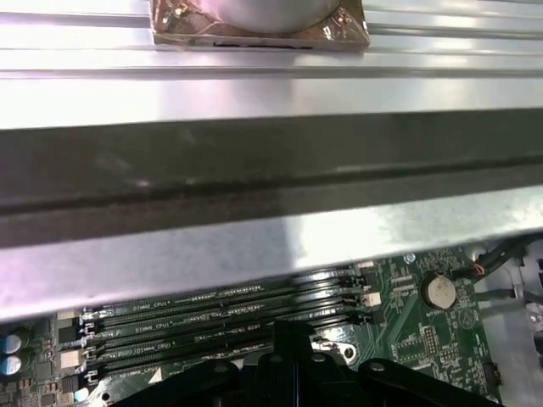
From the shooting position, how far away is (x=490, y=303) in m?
0.236

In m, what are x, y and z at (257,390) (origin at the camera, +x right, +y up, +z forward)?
(-0.003, -0.050, 0.091)

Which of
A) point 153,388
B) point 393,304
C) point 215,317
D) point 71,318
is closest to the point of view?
point 153,388

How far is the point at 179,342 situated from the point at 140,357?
1.9 cm

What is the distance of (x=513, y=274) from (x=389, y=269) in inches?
4.59

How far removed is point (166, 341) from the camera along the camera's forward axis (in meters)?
0.168

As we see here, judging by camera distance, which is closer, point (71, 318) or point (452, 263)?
point (71, 318)

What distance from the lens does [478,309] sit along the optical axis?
21.5 cm

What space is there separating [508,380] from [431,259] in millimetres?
103

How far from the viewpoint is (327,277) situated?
18.6cm

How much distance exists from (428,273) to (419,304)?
0.020 meters

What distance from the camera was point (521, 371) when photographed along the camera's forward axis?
22.9cm

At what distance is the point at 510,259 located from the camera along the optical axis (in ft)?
0.822

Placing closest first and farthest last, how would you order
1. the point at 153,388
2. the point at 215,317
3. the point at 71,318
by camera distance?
the point at 153,388 < the point at 71,318 < the point at 215,317

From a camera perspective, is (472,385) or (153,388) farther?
(472,385)

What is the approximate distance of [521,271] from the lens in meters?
0.249

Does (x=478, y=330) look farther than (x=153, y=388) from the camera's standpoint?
Yes

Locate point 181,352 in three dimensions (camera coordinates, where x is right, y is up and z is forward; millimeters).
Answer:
(-44, -73, 169)

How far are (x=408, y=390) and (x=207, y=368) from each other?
0.202 ft

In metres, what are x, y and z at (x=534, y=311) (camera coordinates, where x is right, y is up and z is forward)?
(0.189, -0.075, 0.237)

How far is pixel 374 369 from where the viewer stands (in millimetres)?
107

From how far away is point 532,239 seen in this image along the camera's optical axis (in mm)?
236

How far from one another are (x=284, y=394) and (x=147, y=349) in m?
0.101
